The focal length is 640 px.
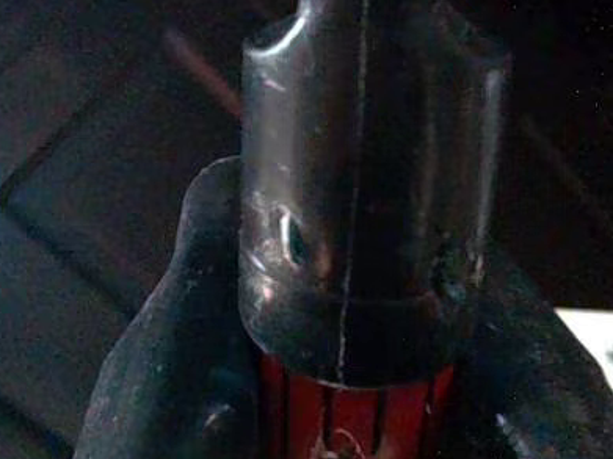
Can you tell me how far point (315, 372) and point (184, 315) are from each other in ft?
0.05

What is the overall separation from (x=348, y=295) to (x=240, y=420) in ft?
0.05

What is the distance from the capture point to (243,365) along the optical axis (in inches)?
2.44

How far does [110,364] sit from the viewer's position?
62 mm

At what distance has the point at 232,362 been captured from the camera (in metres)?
0.06

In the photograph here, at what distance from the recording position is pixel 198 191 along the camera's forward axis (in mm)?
82

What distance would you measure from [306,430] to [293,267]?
0.057 feet

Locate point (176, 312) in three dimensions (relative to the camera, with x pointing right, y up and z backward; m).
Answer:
(-0.013, -0.008, -0.064)

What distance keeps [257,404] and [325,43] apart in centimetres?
3.5

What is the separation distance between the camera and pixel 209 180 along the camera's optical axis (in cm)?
8.4

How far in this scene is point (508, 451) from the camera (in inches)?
2.30

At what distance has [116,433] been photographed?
55 millimetres

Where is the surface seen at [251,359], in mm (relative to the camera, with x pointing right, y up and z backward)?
(-5, -13, -64)

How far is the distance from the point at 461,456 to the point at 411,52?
3.9 cm

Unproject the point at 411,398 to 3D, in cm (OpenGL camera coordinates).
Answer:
(1.0, -1.6, -6.3)

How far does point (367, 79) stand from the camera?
0.183 feet

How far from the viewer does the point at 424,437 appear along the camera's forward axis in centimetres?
6.6
